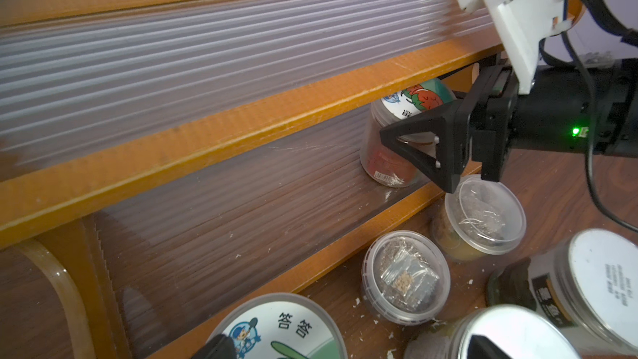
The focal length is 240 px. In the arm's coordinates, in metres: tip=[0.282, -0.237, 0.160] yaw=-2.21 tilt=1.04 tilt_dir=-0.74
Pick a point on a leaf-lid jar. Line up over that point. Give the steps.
Leaf-lid jar: at (285, 345)
Spot straight below the gripper: (331, 342)
Offset right in the image ≈ -0.025 m
Offset up in the image ≈ -0.001 m
Image right, in the arm's axes = (cos(yaw), sin(yaw)) = (cos(-2.21), sin(-2.21)) = (-0.597, -0.803)
Image up, in the arm's axes = (-sin(yaw), cos(yaw)) = (0.803, -0.597)
Move = offset right × image right + offset up × image up = -0.025 × (-0.597, -0.803) + (-0.001) × (0.803, -0.597) = (0.014, 0.021) m
Target = tip + move = (0.282, -0.237) + (0.014, 0.021) = (0.296, -0.216) m
Distance to move = √(0.014² + 0.021²) = 0.025 m
Lined up to begin with (within 0.02 m)? 0.025 ≥ 0.02, so no
